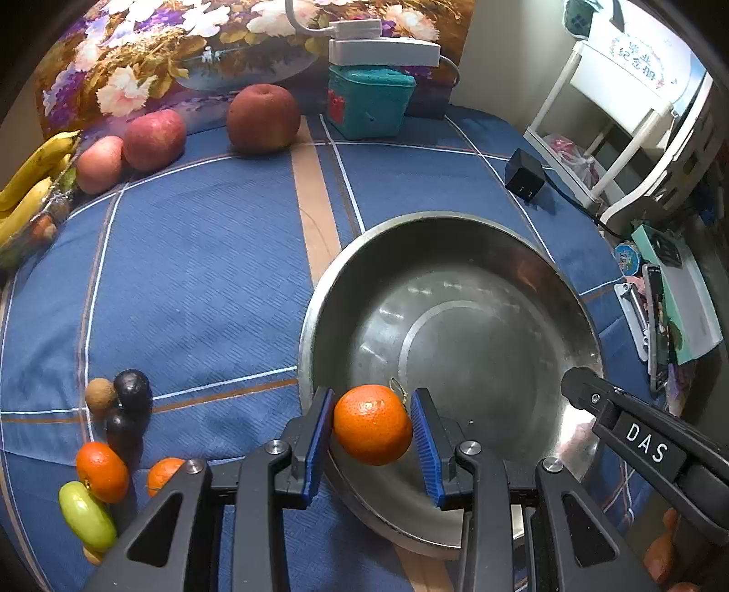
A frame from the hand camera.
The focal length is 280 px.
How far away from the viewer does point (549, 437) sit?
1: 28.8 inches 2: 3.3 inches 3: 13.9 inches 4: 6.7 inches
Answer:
4
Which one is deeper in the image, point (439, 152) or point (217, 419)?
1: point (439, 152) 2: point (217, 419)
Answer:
1
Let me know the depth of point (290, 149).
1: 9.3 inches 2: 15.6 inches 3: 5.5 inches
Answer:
1
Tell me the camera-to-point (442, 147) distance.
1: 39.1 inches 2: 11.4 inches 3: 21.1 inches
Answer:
2
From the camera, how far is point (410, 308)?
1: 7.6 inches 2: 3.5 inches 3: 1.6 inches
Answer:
1
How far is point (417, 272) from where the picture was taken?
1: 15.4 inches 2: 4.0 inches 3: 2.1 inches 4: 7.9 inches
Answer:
4
